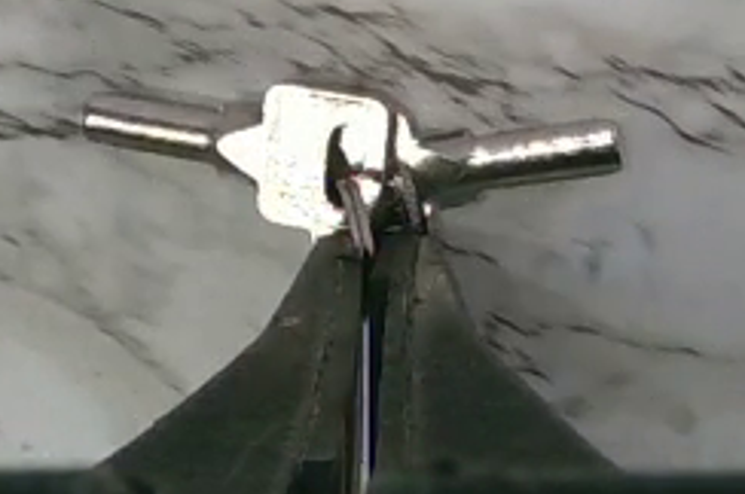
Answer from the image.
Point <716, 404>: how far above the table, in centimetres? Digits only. 0.0
